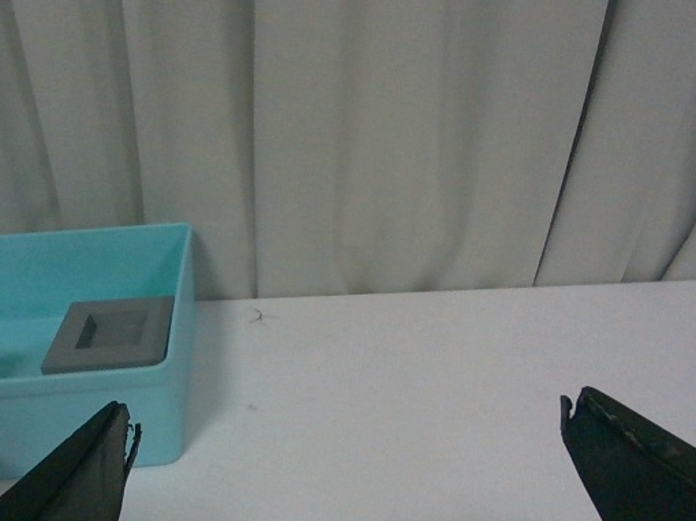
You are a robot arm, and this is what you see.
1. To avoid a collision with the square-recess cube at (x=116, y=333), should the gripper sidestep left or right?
Right.
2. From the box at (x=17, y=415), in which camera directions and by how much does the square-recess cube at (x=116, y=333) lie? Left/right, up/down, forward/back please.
46 mm right, then 50 mm up, then 75 mm forward.
